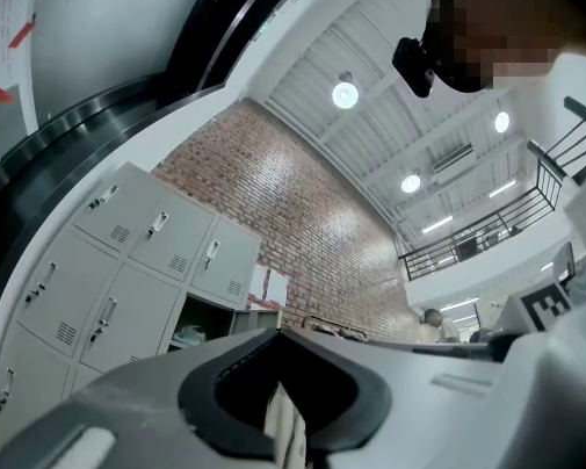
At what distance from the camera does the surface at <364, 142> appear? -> It's roughly 377.9 cm from the lens.
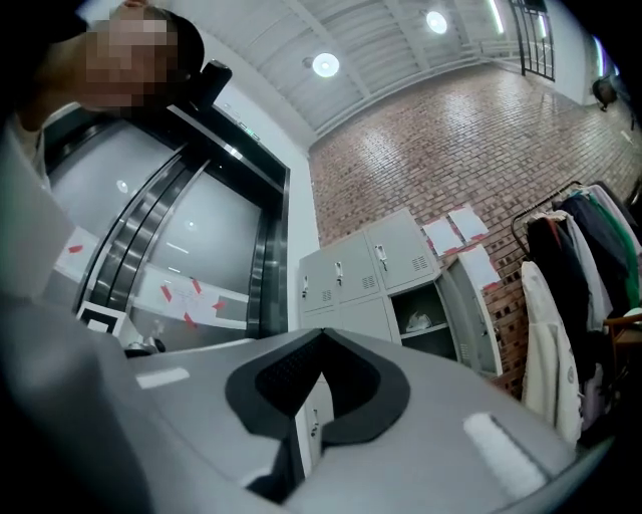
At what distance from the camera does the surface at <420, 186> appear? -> It's roughly 122.1 cm from the lens.
